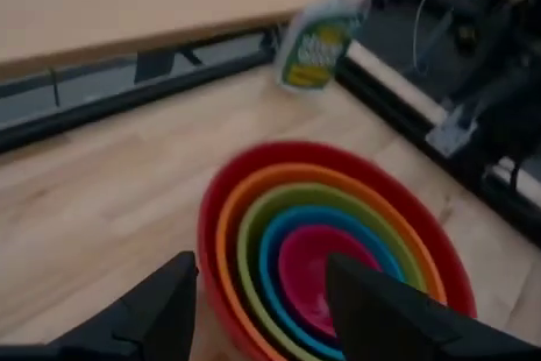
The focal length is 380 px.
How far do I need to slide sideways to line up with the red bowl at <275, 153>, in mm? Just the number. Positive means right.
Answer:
+31
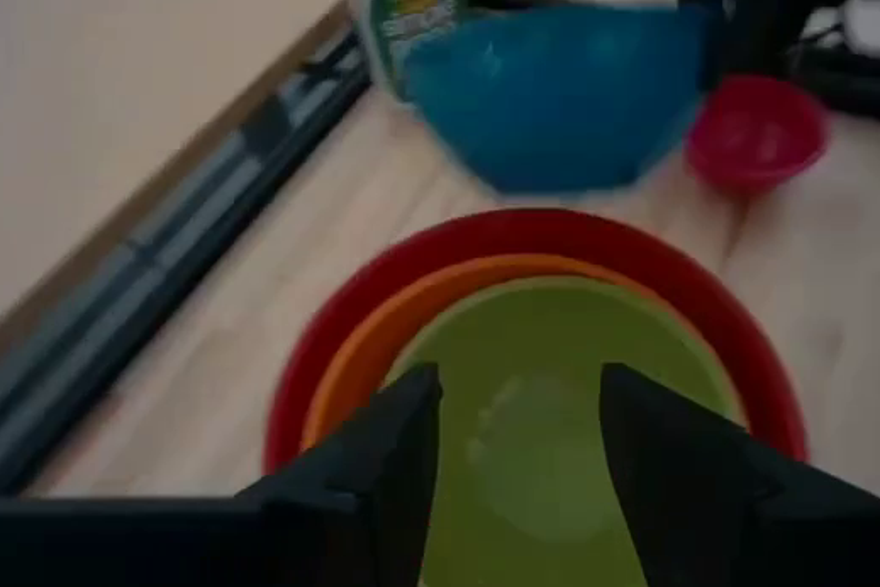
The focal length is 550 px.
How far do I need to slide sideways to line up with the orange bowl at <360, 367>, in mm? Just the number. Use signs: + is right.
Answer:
-79
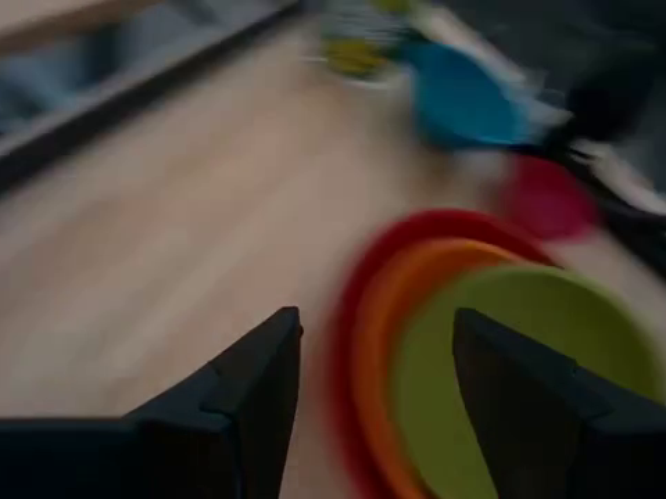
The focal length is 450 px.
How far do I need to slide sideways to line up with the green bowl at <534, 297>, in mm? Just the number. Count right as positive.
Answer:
+131
